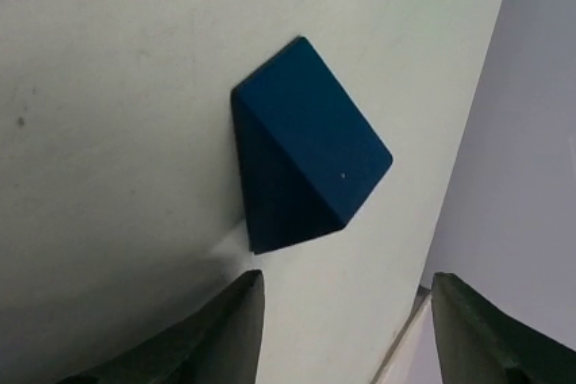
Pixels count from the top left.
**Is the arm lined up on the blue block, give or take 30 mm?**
no

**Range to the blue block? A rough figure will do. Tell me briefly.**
The blue block sits about 121 mm away.

